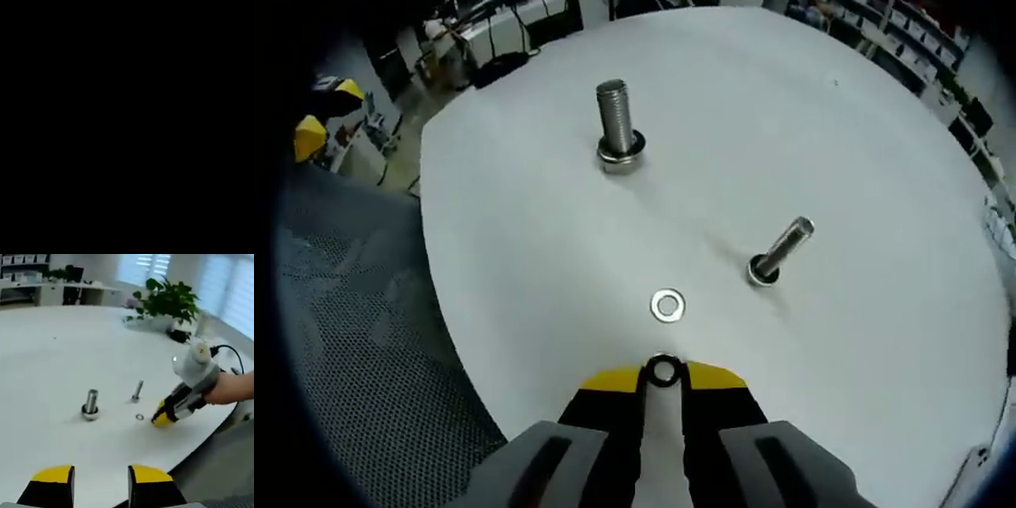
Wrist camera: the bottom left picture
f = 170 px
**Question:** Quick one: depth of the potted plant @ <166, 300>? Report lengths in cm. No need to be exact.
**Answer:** Roughly 93 centimetres.

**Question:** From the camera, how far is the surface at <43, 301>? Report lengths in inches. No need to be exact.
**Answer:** Roughly 105 inches.

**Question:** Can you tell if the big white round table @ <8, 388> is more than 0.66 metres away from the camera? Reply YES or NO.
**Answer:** NO.

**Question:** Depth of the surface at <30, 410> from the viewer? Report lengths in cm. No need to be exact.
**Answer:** Roughly 32 centimetres.

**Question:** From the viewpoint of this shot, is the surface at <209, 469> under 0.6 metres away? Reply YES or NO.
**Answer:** YES.

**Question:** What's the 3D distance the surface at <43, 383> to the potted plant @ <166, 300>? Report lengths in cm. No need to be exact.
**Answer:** Roughly 86 centimetres.

